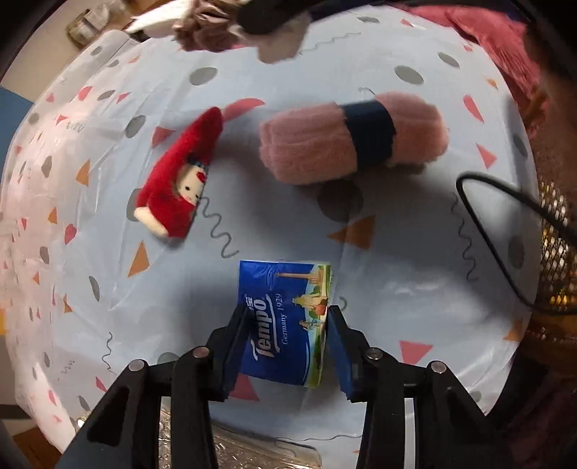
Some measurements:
Input: Compare the depth of the patterned tablecloth at (396, 271) and the blue Tempo tissue pack at (283, 288). Which is farther?
Output: patterned tablecloth
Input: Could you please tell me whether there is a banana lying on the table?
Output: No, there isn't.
Input: Depth of the surface at (398, 167) from the viewer in cm? Digits only.
Output: 14.2
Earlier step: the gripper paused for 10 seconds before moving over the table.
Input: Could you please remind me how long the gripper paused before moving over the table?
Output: 10 seconds
Input: Give the depth of the surface at (187, 303) relative to the camera. Give it in cm. Digits only.
Output: 15.3
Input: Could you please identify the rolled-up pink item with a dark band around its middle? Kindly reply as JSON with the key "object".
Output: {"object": "rolled pink cloth"}
Input: distance from camera to the red plush doll at (177, 177) in cm? Digits only.
Output: 12.8
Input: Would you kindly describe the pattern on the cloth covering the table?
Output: It has scattered dots, triangles and squiggly lines on a pale background.
